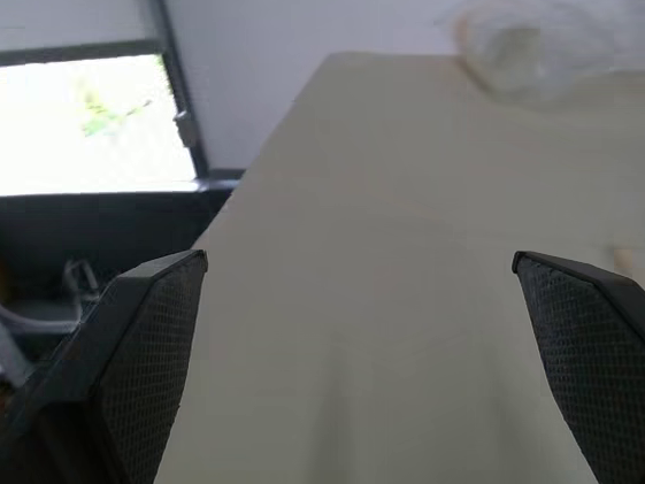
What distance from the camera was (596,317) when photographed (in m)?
0.075

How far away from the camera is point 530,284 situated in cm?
9.8

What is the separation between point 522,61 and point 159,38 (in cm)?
72.6

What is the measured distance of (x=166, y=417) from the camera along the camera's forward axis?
75 mm

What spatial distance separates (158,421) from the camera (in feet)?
0.235

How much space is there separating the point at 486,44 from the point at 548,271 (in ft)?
1.693

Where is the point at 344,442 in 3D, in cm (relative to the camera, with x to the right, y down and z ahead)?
(0.9, 8.2, 18.8)

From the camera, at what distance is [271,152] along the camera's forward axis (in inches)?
17.10

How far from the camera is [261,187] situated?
0.383m

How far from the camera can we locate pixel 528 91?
18.87 inches

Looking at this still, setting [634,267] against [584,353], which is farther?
[634,267]

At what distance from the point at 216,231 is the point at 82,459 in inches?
11.17

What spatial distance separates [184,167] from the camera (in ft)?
3.494

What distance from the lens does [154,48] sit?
3.021ft

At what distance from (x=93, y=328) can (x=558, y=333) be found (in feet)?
0.264

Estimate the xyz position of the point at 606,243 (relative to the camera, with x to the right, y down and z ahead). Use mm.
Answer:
(183, 1, 293)

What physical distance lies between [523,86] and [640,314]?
479 mm

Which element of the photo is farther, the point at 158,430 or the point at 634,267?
the point at 634,267

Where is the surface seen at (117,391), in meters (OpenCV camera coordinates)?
(-0.027, 0.020, 0.061)

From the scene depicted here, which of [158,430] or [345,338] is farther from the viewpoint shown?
[345,338]
